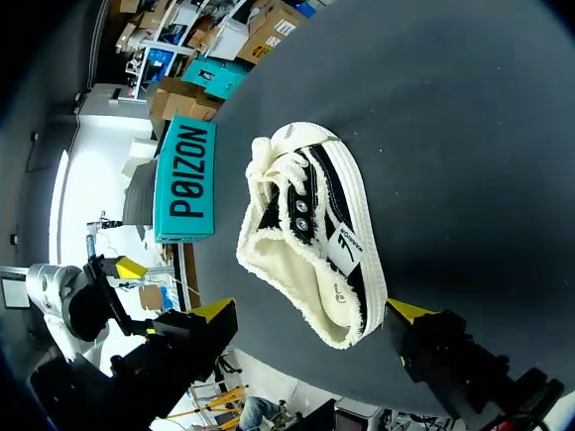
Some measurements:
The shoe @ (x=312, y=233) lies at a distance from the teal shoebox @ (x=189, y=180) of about 45.2cm.
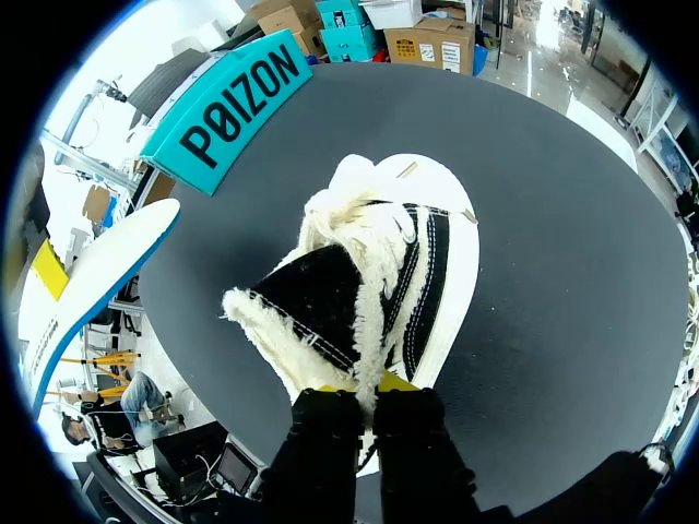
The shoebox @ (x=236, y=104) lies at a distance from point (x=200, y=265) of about 28.1cm.
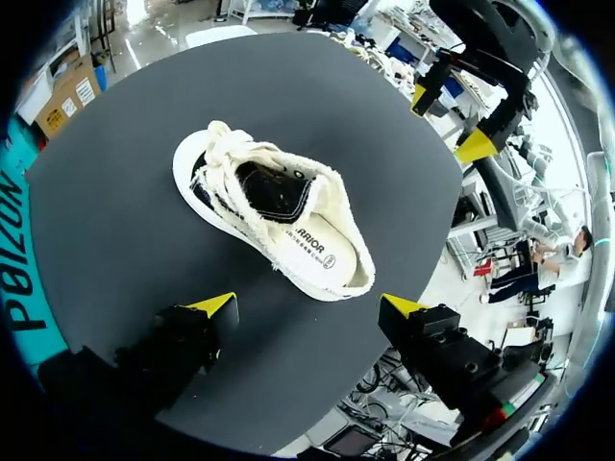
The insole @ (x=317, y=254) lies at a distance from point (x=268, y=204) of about 8.7cm.
